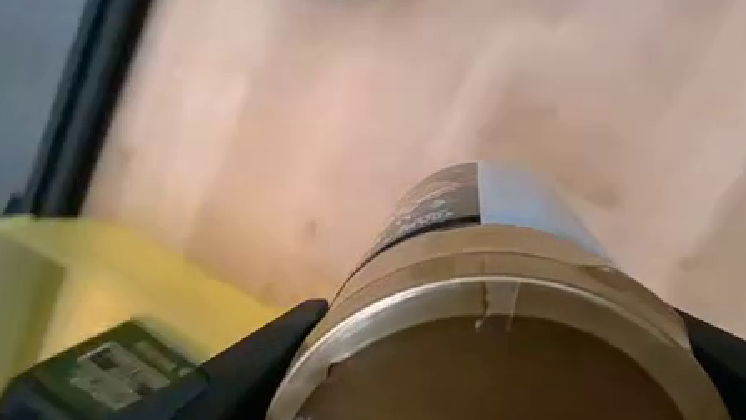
> How long is a straight line from the fingertips to the tan-rimmed spice cylinder at (498,384), in centimeters? Return JSON.
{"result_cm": 4.5}
